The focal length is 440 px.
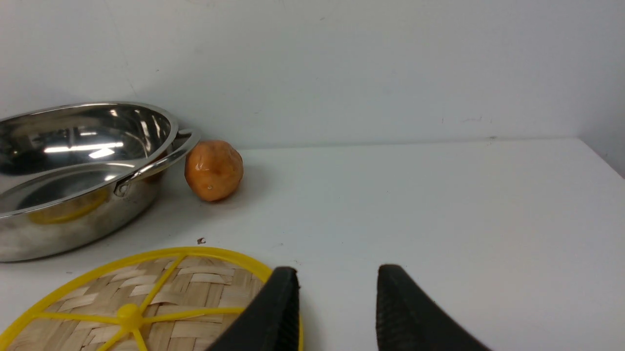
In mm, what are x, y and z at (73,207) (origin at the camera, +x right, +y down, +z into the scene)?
(-201, 23, 374)

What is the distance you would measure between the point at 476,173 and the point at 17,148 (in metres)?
0.54

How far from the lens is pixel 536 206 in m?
0.42

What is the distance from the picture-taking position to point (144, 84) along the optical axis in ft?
1.82

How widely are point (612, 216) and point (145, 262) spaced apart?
1.358 feet

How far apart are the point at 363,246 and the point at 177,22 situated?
1.096 feet

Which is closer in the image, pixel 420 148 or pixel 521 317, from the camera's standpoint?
pixel 521 317

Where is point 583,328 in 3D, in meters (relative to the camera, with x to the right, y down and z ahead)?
(0.181, 0.100, 0.297)

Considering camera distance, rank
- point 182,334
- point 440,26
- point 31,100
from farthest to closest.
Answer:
point 31,100 → point 440,26 → point 182,334

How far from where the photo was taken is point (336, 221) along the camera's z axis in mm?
424

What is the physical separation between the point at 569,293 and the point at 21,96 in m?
0.65

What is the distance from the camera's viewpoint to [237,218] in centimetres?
44.1

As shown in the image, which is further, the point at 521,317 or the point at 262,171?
the point at 262,171

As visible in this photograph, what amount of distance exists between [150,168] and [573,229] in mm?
380

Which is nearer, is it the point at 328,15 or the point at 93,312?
the point at 93,312

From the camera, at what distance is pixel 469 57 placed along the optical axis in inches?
19.63

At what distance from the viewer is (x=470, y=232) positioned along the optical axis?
0.40 m

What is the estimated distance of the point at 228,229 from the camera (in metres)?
0.42

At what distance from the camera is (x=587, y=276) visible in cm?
33.9

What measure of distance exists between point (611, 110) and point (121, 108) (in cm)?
58.5

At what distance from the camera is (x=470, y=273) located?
13.81 inches

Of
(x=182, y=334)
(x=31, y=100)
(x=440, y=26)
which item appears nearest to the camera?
(x=182, y=334)

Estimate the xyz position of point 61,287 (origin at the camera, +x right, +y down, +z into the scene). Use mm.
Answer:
(-197, 84, 348)
